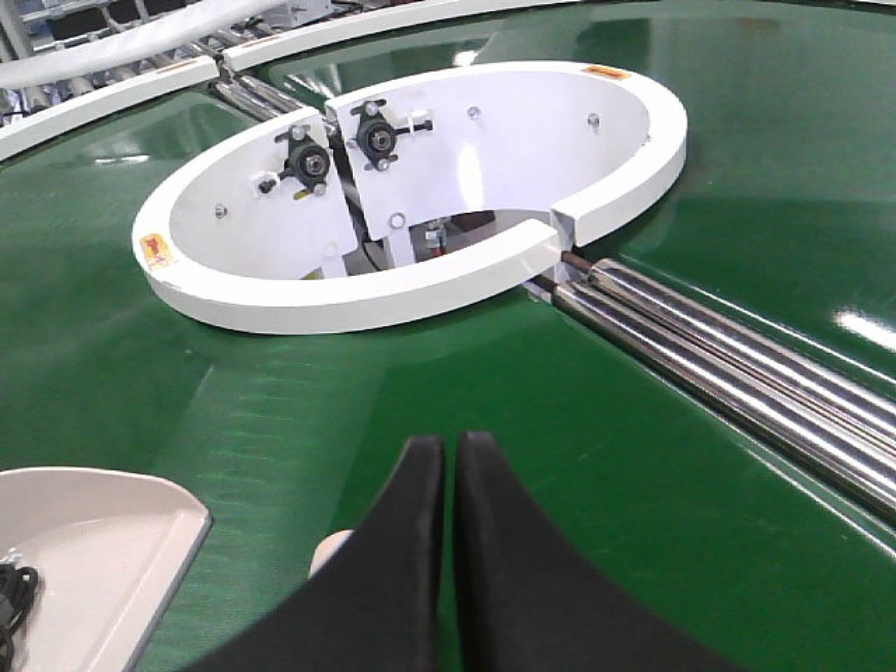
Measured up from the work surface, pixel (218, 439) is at 0.00 meters.
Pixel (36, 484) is 0.04 meters above the work surface.
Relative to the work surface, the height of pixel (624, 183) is 0.04 meters.
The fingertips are 0.25 meters off the work surface.
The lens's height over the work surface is 0.34 meters.
